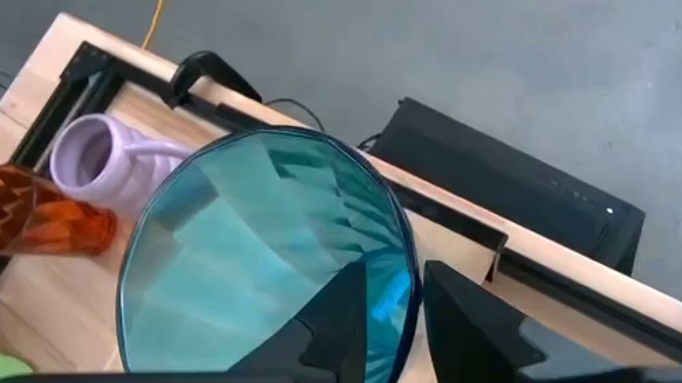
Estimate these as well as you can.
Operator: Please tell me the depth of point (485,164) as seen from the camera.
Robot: 0.73 m
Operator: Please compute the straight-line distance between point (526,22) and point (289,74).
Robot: 0.75 m
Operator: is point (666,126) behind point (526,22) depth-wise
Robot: no
